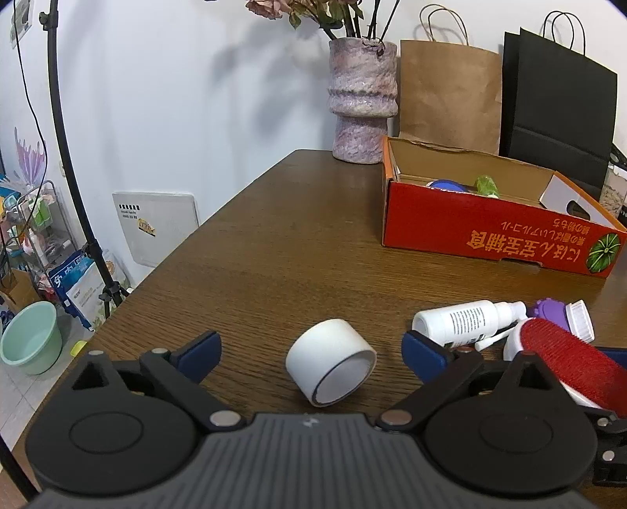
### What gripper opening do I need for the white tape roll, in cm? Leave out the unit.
4.0

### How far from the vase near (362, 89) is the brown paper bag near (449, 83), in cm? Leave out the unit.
17.4

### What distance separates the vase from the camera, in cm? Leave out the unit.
42.6

